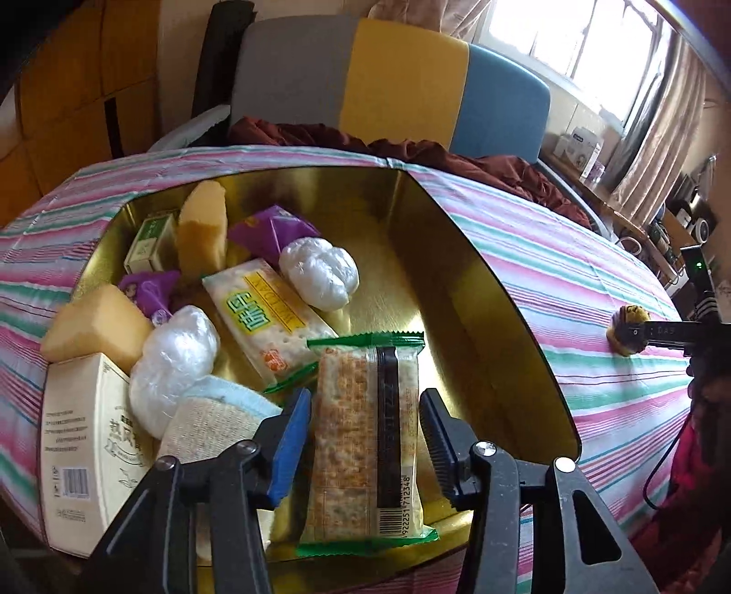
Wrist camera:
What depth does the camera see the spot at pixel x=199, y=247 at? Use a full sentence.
In this image, the depth of the spot at pixel x=199, y=247 is roughly 16.1 centimeters.
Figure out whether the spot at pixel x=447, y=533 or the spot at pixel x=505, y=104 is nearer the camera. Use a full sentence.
Out of the spot at pixel x=505, y=104 and the spot at pixel x=447, y=533, closest to the camera is the spot at pixel x=447, y=533.
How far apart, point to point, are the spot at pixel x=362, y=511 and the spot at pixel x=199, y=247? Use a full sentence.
distance from the spot at pixel x=362, y=511 to the spot at pixel x=199, y=247 is roughly 17.9 centimeters
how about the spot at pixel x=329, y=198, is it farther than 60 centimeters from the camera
no
